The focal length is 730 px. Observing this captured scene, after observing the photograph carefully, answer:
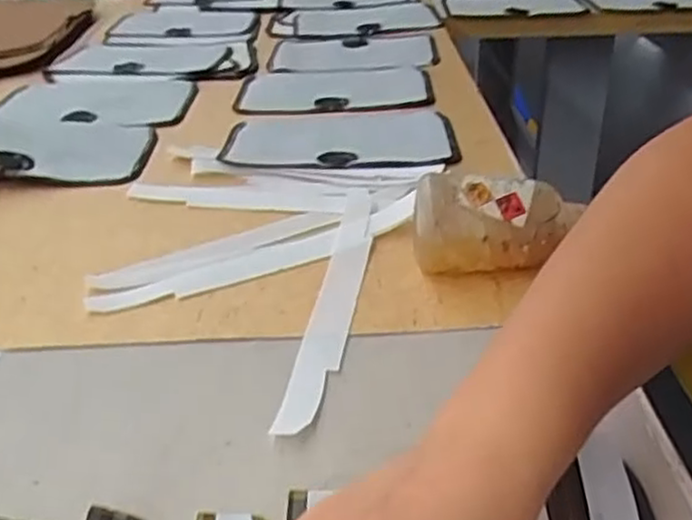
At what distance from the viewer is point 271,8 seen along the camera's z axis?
116.5 centimetres

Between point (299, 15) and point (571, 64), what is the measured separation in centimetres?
46.0

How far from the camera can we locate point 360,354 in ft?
1.401

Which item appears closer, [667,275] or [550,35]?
[667,275]

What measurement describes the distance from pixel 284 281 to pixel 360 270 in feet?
0.175

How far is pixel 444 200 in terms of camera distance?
1.493ft

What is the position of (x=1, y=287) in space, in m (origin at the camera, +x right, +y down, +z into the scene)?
(-0.239, 0.019, 0.504)

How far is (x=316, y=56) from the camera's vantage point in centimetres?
93.4

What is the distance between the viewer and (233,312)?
1.533ft

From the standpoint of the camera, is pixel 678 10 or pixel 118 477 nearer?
pixel 118 477

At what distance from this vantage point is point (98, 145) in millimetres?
710

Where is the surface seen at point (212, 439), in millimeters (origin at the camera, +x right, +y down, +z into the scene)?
(-70, 93, 377)

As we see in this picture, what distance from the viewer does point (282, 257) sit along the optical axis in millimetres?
522

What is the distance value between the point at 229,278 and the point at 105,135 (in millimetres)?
306

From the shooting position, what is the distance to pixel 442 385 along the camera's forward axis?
39.4cm

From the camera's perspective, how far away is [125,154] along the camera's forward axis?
0.699 m

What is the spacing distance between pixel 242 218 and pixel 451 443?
0.354m

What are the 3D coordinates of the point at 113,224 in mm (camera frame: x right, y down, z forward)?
(-186, -29, 584)

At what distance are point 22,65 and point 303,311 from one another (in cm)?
64.4

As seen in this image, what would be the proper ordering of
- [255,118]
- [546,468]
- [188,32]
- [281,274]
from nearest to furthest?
[546,468] → [281,274] → [255,118] → [188,32]

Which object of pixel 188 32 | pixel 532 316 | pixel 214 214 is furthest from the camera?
pixel 188 32

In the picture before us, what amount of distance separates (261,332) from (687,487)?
24.7 centimetres

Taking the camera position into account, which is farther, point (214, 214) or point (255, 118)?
point (255, 118)
